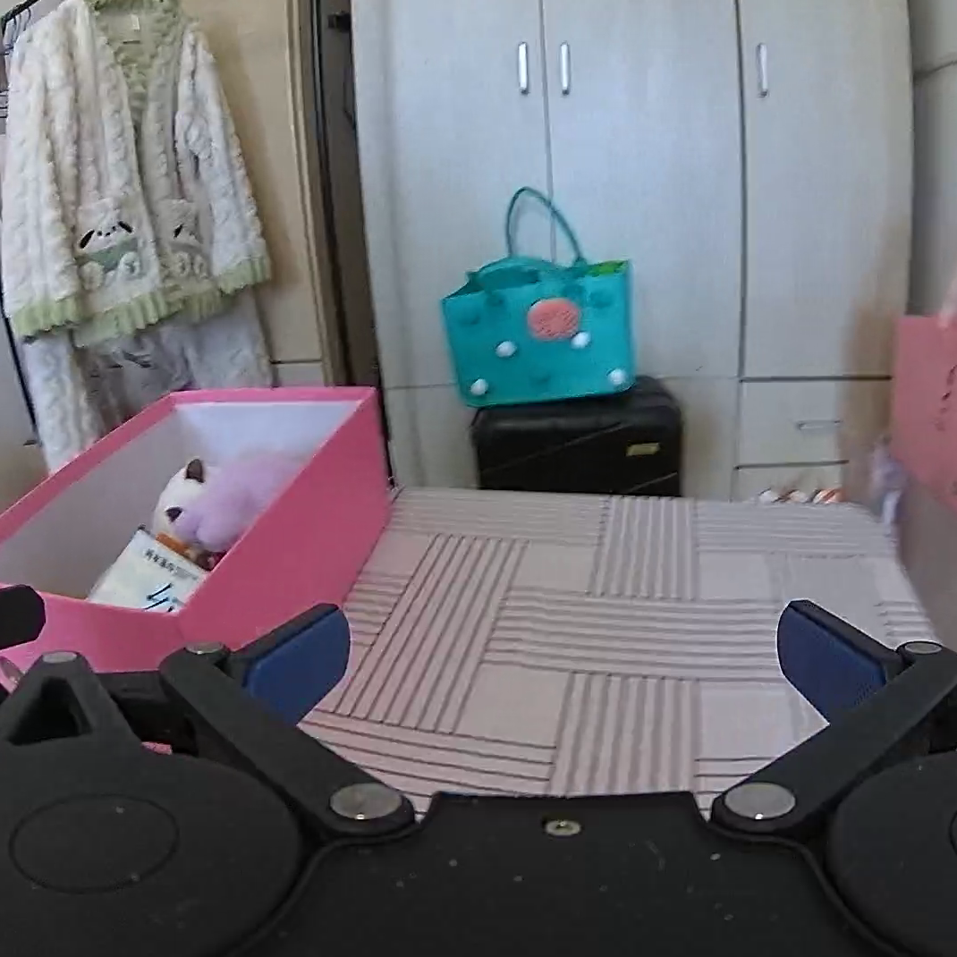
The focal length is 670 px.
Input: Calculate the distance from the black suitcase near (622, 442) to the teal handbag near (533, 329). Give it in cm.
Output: 23.3 cm
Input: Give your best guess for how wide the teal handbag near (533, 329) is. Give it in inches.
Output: 11.8 in
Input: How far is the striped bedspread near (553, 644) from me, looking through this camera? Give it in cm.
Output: 39.5 cm
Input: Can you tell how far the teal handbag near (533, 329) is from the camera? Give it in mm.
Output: 1044 mm
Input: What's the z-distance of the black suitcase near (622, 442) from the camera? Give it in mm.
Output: 1088 mm
